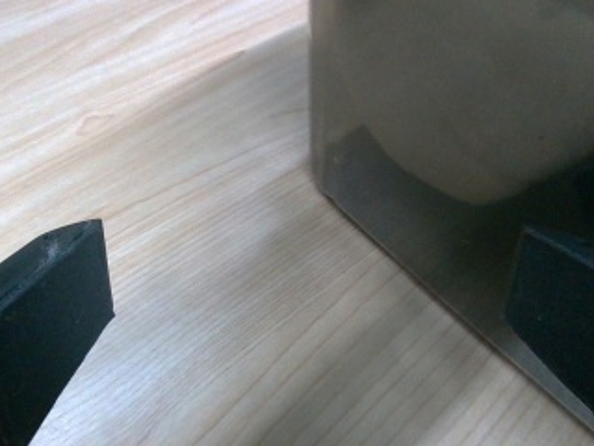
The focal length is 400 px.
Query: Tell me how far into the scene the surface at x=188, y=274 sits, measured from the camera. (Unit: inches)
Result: Depth: 6.6 in.
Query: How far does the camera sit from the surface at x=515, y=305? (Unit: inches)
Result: Roughly 3.6 in from the viewpoint.
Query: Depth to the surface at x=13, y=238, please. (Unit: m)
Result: Around 0.170 m.
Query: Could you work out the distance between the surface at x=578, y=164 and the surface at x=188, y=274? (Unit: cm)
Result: Looks like 13.5 cm.
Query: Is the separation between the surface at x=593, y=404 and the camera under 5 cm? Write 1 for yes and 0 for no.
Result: 0
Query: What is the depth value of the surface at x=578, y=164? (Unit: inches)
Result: The surface at x=578, y=164 sits about 3.8 in away.
